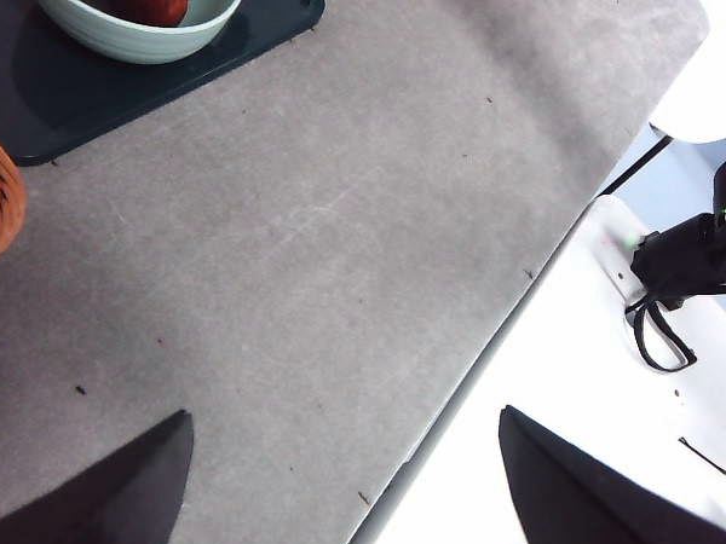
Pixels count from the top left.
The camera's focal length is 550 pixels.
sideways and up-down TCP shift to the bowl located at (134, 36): Left by 0.110 m, up by 0.094 m
